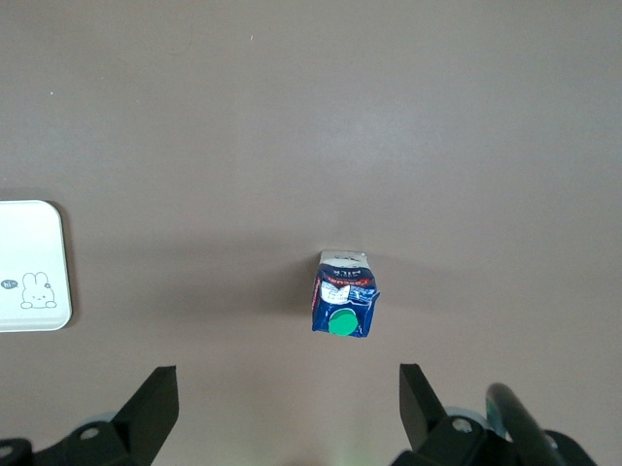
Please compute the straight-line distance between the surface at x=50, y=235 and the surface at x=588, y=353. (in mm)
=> 941 millimeters.
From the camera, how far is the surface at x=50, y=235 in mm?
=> 616 millimeters.
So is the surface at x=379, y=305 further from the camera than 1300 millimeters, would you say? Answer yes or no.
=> No.
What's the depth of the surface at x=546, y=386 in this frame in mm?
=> 661 millimeters.
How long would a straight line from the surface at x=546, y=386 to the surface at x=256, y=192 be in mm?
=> 612 millimeters.
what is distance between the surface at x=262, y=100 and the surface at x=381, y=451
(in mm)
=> 647 millimeters.
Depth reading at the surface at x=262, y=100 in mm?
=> 590 millimeters.
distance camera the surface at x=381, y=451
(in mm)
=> 680 millimeters.
